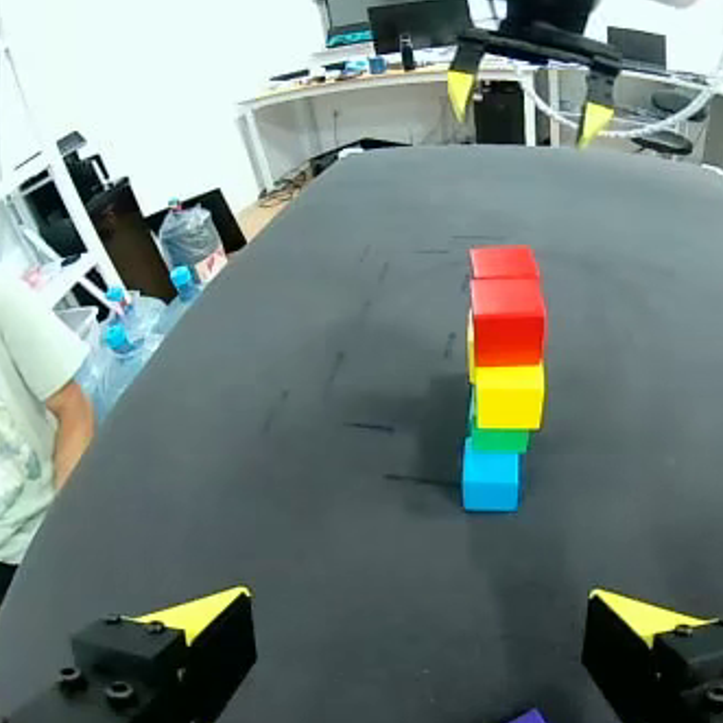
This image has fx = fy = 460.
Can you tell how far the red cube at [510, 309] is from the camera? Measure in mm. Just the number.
189

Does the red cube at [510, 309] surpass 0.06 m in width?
No.

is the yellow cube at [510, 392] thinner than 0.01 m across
No.

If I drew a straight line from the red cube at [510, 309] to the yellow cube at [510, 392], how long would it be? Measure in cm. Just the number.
3.7

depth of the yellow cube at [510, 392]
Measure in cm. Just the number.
20.3

